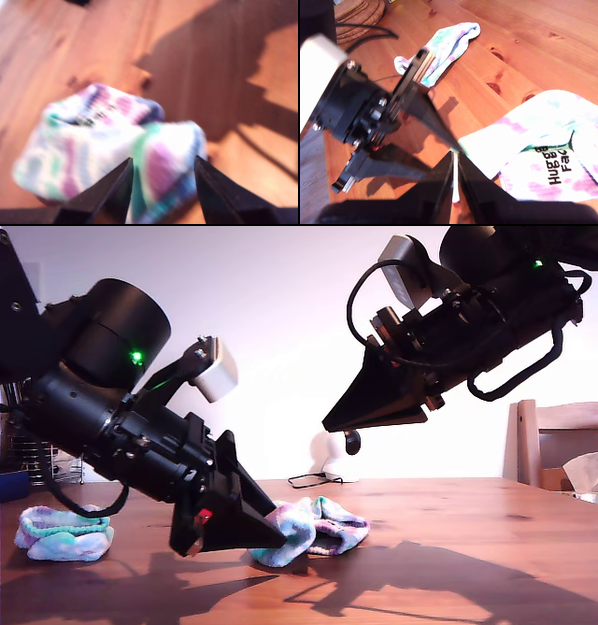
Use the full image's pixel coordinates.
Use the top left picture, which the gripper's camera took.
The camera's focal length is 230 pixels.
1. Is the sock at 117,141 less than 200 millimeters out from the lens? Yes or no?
Yes.
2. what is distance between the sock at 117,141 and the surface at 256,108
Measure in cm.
10.0 centimeters.
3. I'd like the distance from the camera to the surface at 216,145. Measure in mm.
160 millimeters.
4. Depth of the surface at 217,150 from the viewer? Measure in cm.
15.8 centimeters.
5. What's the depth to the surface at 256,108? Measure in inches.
6.3 inches.
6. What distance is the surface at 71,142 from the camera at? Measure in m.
0.171 meters.
